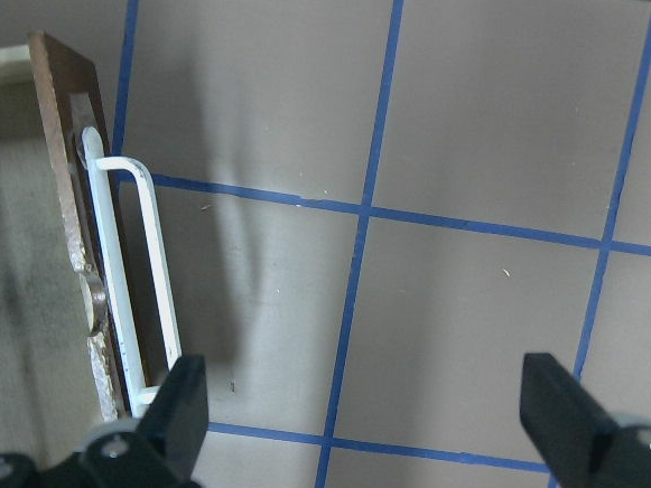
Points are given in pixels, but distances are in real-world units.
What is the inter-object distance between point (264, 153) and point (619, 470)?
1.407 ft

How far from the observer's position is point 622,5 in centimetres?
48.0

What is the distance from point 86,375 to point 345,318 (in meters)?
0.232

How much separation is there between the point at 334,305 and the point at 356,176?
4.94 inches

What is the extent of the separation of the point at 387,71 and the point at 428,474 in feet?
1.311

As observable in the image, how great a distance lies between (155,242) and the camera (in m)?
0.345

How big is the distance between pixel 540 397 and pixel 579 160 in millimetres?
428

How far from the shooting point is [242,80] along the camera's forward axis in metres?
0.477

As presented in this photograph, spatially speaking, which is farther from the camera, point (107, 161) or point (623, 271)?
point (623, 271)

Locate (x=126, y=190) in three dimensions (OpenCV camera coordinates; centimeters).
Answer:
(-18.5, -4.9, 48.6)

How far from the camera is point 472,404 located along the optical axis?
526 millimetres

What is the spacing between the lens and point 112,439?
0.103 metres

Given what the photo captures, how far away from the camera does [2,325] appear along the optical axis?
37.7 cm

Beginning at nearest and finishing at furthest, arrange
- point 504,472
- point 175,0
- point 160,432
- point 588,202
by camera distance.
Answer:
1. point 160,432
2. point 175,0
3. point 588,202
4. point 504,472

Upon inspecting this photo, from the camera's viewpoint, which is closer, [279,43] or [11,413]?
[11,413]

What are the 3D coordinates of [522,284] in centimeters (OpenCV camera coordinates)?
(19.2, 4.0, 51.2)

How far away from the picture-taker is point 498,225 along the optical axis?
0.503 metres

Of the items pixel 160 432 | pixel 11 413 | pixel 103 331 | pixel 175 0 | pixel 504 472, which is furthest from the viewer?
pixel 504 472

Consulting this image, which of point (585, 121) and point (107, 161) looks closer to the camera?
point (107, 161)

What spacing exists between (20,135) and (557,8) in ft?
1.517

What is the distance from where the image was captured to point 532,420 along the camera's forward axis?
0.137 meters

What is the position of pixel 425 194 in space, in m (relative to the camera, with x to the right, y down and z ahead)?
(0.094, -0.047, 0.497)

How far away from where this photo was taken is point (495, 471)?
53.6 centimetres
